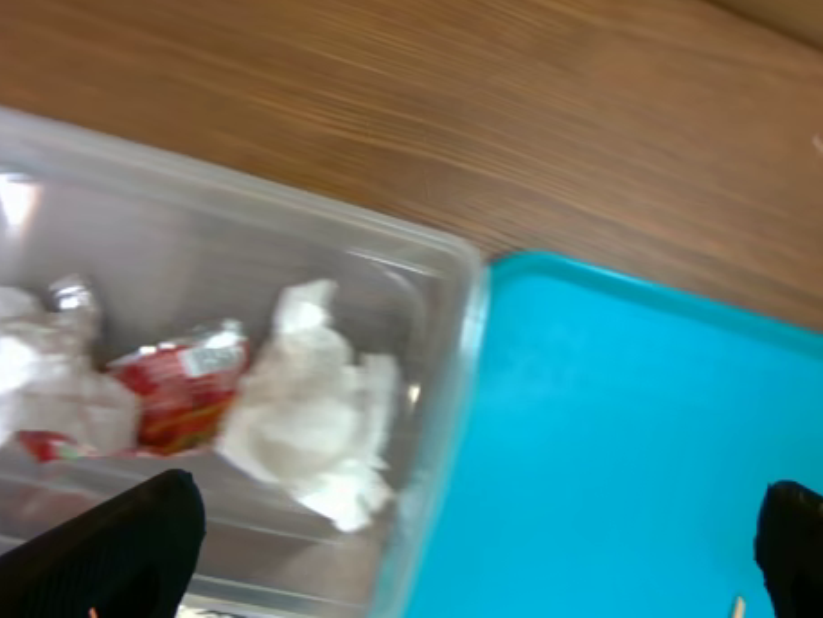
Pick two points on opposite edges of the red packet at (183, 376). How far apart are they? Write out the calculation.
Actual size ≈ 6.3 cm
Endpoints: (172, 339), (204, 444)
Size in pixels = √((204 - 172)² + (444 - 339)²) = 110 px
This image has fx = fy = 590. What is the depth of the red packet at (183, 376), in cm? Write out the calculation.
Distance from the camera = focal length × actual size / size in pixels = 590 × 6.3 / 110 = 33.8 cm
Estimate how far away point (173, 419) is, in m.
0.33
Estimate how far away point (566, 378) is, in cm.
37.4
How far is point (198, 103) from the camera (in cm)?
35.3
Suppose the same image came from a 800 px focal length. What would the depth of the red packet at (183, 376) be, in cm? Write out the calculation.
Distance from the camera = focal length × actual size / size in pixels = 800 × 6.3 / 110 = 45.8 cm
